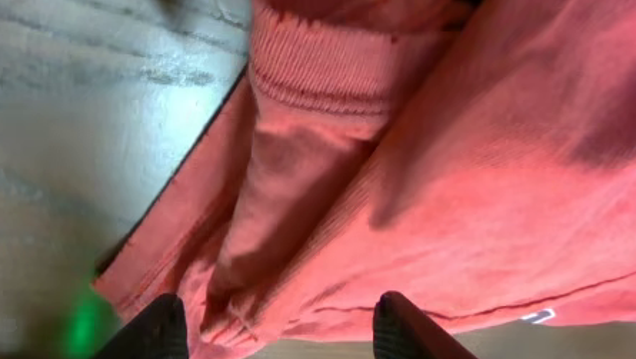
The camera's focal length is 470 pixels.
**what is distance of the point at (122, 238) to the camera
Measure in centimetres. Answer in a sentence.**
The point at (122, 238) has a depth from the camera of 15.9 centimetres.

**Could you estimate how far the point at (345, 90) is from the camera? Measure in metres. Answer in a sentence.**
From where the picture was taken, the point at (345, 90) is about 0.115 metres away.

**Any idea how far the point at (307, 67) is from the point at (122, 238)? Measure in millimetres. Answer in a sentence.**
Between the point at (307, 67) and the point at (122, 238), the distance is 96 millimetres.

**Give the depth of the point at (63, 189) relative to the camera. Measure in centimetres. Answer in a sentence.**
The camera is separated from the point at (63, 189) by 13.7 centimetres.

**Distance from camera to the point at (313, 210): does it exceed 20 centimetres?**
No

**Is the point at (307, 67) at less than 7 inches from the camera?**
Yes

